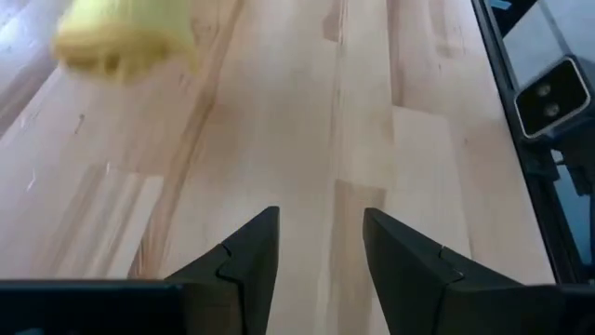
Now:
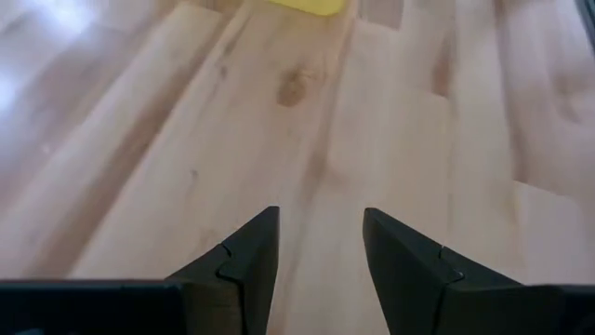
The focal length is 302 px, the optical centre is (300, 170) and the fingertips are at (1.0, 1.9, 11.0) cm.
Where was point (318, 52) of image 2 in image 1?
[213, 8]
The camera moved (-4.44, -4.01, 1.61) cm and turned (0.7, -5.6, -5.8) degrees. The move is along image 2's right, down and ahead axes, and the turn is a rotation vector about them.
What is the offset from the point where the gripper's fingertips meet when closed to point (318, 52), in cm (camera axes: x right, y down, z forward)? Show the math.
Match in image 1: (213, 8)
Lens distortion: small
Without the rotation = (213, 8) rotated by (-0.7, 5.6, 5.8) degrees = (261, 10)
Disparity in x = 261 - 318 = -57 px
Pixels from centre = 261 - 300 = -39 px
Depth = (focal length * move right - pixels from centre * move ahead) / disparity = (302 * (-4.44) - (-39) * 1.61) / (-57) = (-1340.88 - (-62.79)) / (-57) = -1278.09 / (-57) = 22.4 cm
Right of the camera = (x - centre x) * depth / focal length = (318 - 300) * 22.4 / 302 = 1.3 cm
Down from the camera = (y - centre y) * depth / focal length = (52 - 170) * 22.4 / 302 = -8.8 cm
Offset = (right, down, depth) - fingertips = (1.3, -8.8, 22.4) - (1.0, 1.9, 11.0) = (0.3, -10.7, 11.4) cm
If I closed now, would that point be between the fingertips? no
